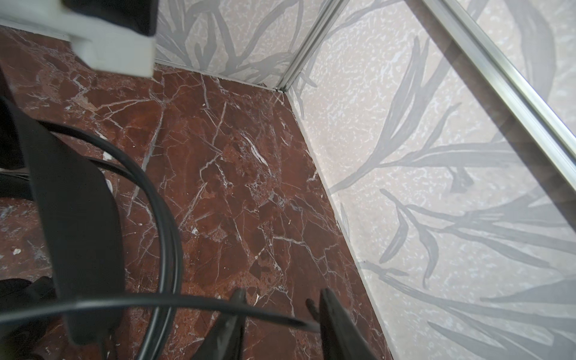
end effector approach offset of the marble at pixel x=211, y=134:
15.3 inches
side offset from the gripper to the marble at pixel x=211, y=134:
5.9 inches to the left
